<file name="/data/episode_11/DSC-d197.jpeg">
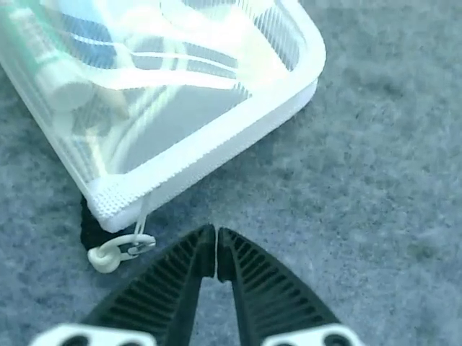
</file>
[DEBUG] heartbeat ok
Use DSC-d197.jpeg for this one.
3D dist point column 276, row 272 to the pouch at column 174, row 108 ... 95 mm.
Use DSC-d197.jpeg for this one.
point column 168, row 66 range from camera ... 160 mm.
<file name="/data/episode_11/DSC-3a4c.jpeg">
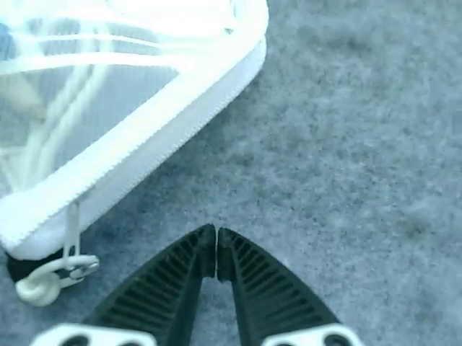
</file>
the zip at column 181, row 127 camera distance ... 118 mm.
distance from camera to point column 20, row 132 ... 122 mm.
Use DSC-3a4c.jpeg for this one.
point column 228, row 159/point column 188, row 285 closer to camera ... Point column 188, row 285.
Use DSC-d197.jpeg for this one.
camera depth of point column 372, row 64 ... 175 mm.
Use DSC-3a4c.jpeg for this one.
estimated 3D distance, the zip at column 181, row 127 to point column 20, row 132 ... 61 mm.
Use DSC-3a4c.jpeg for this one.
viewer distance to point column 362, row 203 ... 140 mm.
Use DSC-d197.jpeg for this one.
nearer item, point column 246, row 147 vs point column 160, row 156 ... Point column 160, row 156.
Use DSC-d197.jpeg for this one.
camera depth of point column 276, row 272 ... 100 mm.
